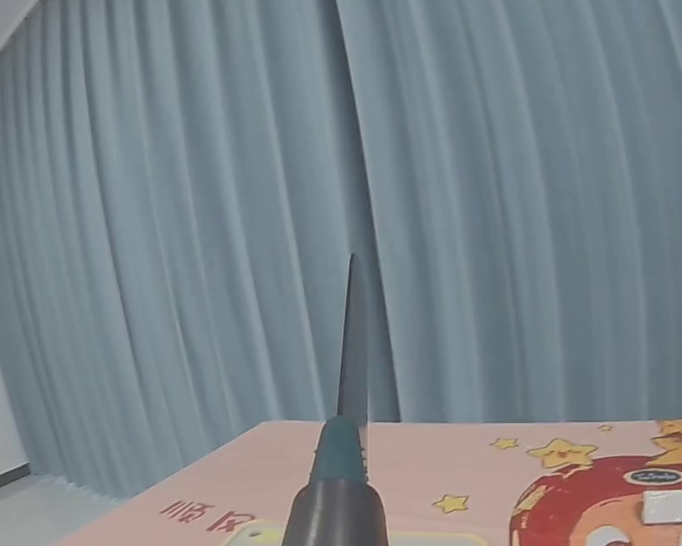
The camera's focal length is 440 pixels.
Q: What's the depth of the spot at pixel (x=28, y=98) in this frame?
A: 207.0 cm
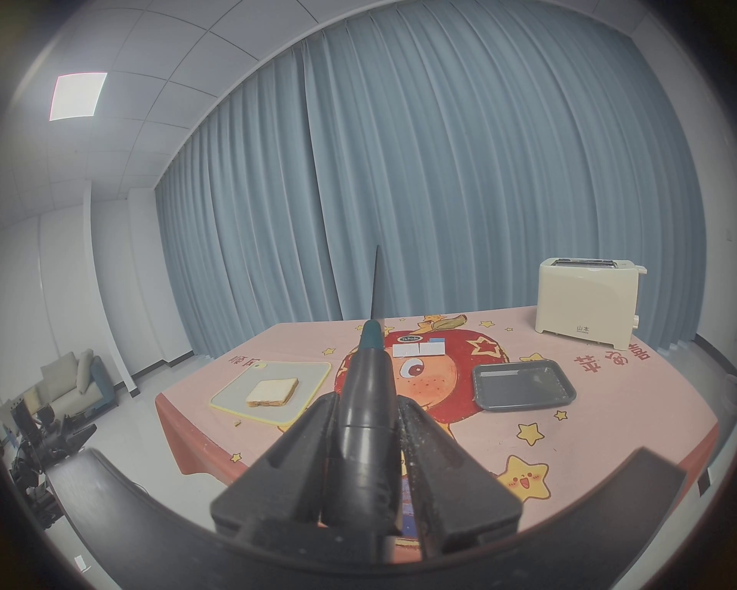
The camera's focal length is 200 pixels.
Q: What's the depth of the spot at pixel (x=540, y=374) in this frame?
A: 25.9 cm
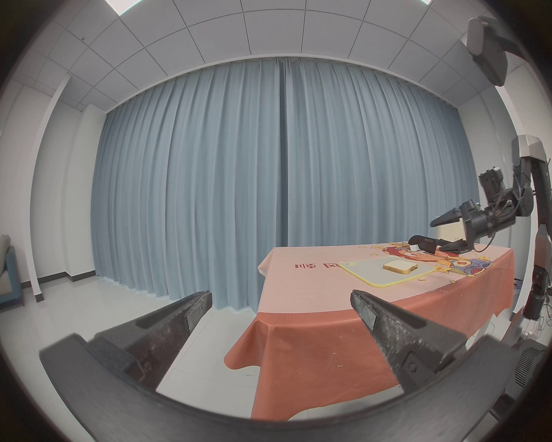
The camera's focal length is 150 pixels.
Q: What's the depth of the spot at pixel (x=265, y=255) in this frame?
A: 126.4 cm
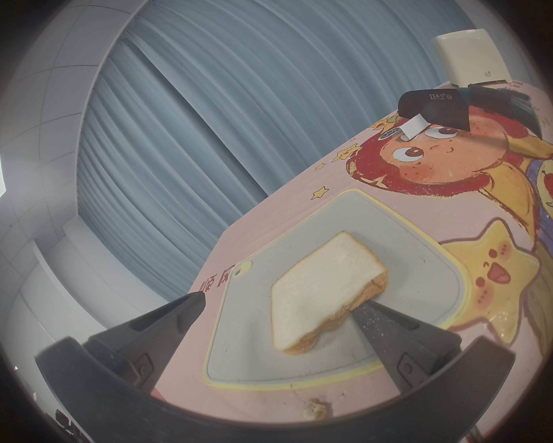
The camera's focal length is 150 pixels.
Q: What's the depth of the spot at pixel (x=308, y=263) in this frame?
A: 13.9 cm
